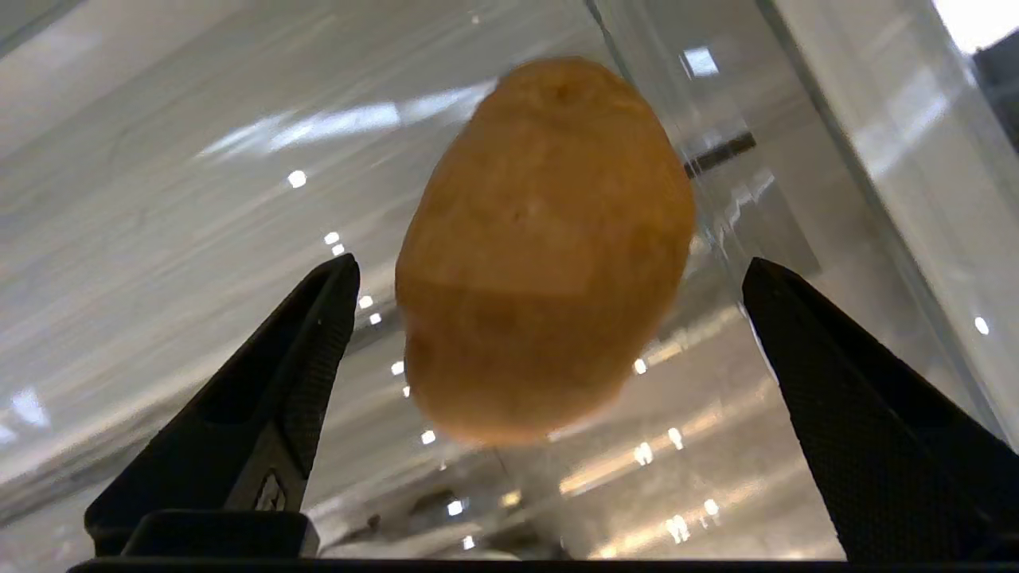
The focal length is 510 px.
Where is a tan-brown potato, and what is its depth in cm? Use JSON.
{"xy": [543, 255], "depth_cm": 9.5}
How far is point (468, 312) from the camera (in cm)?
9.9
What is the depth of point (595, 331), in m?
0.099
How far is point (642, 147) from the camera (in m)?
0.102
